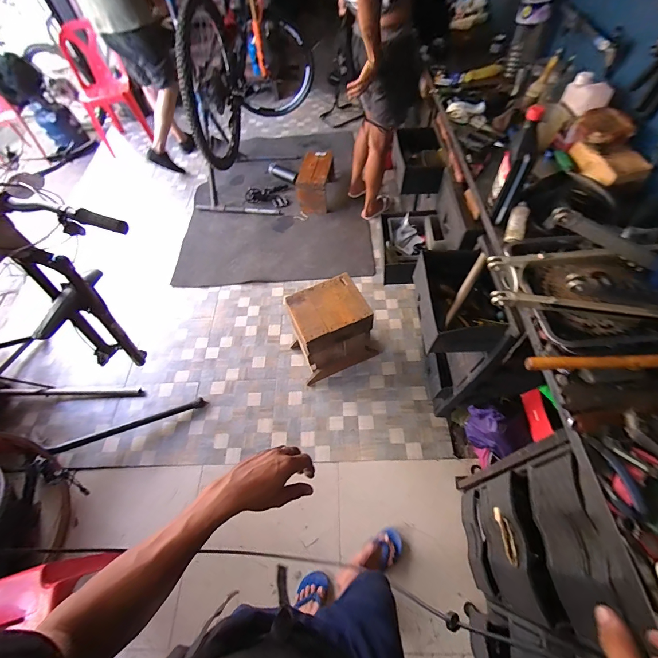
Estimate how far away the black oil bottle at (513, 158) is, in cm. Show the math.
Opposite edges: (543, 107), (490, 218)
Physical size ≈ 30.7 cm
Apparent size = sqrt((543 - 490)^2 + (218 - 107)^2) = 123 px
Focal length ≈ 320 px
Depth = focal length * physical size / apparent size = 320 * 30.7 / 123 = 79.9 cm
